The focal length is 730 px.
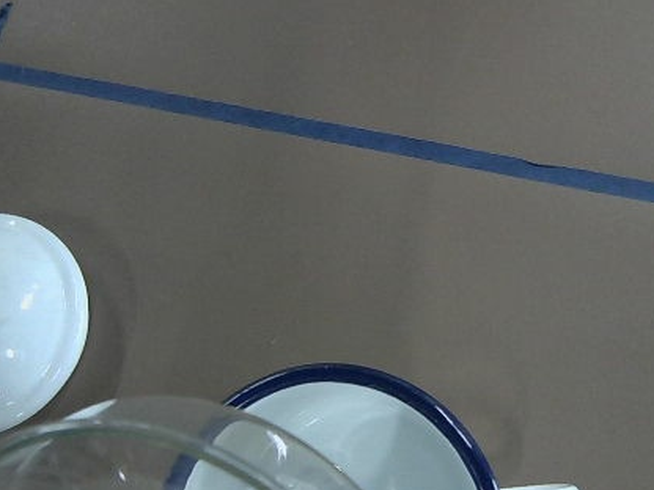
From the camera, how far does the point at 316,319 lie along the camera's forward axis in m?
0.345

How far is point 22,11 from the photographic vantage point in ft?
1.375

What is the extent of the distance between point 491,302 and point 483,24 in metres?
0.143

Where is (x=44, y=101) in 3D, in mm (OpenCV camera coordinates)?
(-149, -76, 402)

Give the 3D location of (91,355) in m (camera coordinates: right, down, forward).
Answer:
(-0.114, 0.054, 0.360)

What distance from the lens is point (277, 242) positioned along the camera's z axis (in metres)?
0.358

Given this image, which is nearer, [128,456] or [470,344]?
[128,456]

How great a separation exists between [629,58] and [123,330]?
28.0 centimetres

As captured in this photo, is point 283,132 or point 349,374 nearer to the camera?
point 349,374

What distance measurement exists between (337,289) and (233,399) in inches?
4.32

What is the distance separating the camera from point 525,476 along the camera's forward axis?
0.310m

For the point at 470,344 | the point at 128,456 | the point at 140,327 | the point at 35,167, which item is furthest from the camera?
the point at 35,167

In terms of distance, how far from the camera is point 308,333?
0.344 metres

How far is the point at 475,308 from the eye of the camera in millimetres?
332

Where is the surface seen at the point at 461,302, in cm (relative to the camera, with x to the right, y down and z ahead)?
(6.2, 2.7, 33.4)

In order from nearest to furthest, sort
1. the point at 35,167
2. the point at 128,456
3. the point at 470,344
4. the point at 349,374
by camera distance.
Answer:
the point at 349,374
the point at 128,456
the point at 470,344
the point at 35,167

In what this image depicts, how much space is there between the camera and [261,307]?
1.152 ft

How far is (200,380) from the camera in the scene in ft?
1.139

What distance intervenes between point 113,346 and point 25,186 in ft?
0.328

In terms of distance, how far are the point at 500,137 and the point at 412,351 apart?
11.2 cm

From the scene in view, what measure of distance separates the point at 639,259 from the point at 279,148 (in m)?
0.181

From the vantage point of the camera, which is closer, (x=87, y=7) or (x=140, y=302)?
(x=140, y=302)

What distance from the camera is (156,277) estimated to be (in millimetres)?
365
